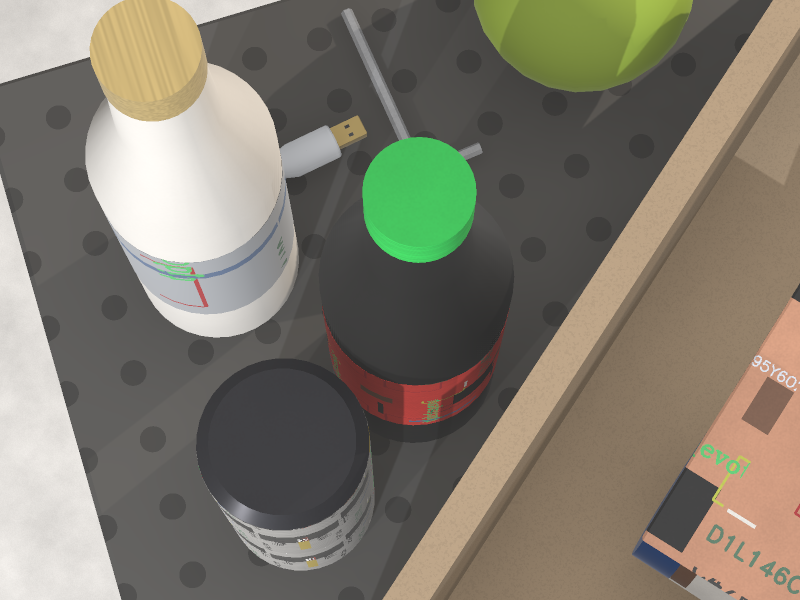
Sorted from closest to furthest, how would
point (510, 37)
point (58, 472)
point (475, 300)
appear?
point (475, 300), point (510, 37), point (58, 472)

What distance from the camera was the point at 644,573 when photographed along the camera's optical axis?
74.5cm

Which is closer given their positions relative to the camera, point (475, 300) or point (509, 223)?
point (475, 300)

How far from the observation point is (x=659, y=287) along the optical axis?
30.26 inches

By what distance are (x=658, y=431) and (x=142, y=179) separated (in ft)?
0.79

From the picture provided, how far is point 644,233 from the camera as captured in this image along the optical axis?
601 millimetres

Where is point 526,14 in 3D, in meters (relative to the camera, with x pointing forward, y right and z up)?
(0.730, 0.045, 0.101)

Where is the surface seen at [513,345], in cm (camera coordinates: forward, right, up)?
(76.7, 4.2, -1.7)

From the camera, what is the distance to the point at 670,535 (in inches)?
24.79

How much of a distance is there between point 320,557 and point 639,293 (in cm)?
14.3

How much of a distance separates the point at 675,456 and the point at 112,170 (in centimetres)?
25.2

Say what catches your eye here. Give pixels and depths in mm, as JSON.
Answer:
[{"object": "can", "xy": [289, 462], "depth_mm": 622}]

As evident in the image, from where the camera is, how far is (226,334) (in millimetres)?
763

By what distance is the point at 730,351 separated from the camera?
76.3cm

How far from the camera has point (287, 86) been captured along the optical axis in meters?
0.79

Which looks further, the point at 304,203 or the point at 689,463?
the point at 304,203

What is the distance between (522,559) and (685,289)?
0.12 metres

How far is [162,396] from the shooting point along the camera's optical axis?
0.76m
